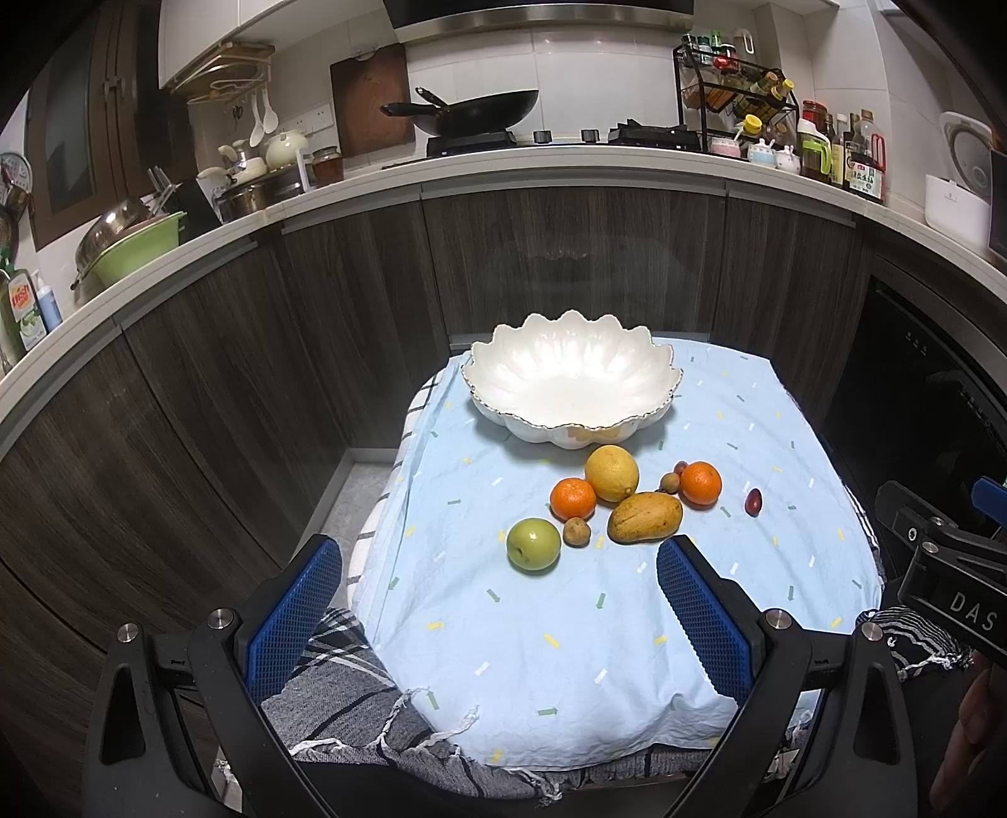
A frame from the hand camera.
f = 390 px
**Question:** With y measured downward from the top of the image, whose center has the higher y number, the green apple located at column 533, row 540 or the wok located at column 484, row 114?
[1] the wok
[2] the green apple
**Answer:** 2

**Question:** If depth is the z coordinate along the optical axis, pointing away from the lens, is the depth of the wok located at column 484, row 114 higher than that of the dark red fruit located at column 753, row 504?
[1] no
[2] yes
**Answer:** 2

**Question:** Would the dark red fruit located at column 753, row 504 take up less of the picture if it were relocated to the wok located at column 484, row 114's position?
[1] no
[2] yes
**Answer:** 2

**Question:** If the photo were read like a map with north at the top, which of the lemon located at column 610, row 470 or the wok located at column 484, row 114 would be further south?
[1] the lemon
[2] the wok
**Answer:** 1

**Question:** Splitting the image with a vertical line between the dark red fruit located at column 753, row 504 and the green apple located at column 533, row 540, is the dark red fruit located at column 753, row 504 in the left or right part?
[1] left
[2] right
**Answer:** 2

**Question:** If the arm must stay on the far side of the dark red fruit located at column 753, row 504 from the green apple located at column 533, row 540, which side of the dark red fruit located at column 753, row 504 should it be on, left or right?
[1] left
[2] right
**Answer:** 2

